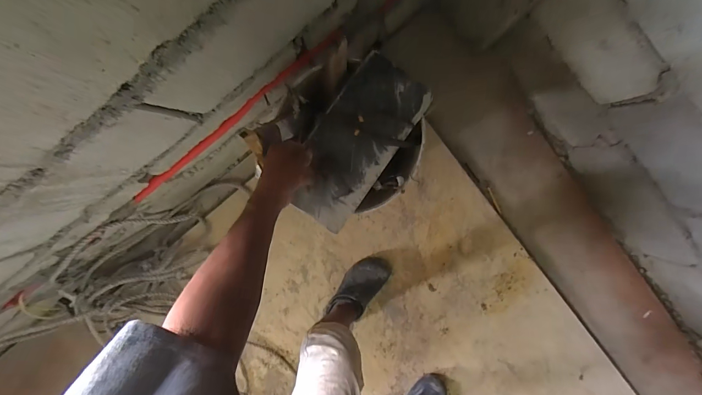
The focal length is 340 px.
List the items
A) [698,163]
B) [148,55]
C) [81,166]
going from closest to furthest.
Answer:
[148,55] < [81,166] < [698,163]

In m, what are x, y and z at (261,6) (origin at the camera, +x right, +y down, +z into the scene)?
(-0.119, -0.253, 0.457)

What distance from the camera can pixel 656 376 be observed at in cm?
109.0

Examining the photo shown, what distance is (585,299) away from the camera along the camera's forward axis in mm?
1114

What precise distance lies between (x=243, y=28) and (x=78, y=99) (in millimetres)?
220

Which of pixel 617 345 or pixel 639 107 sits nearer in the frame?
pixel 639 107

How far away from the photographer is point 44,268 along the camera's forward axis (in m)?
0.761

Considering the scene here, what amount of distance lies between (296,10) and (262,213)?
12.52 inches

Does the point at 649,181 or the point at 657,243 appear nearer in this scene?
the point at 649,181

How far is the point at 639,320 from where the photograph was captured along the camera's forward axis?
3.563 feet

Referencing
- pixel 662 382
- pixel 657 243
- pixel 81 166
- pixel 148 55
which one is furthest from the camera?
pixel 662 382

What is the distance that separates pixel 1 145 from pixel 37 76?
0.364 feet

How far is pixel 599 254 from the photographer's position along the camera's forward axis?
1.073 m

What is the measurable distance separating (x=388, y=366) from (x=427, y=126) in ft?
2.525

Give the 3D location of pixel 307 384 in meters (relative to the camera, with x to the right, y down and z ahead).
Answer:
(-0.077, 0.328, 0.605)

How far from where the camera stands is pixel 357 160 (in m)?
0.657

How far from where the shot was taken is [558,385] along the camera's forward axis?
112.2cm

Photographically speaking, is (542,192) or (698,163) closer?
(698,163)

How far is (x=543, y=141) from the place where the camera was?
1.005 m

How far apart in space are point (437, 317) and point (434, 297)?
6.8cm

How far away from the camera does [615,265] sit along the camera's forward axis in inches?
42.40

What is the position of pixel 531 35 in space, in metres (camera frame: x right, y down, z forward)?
(0.430, -0.386, 0.819)

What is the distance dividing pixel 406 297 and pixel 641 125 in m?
0.740
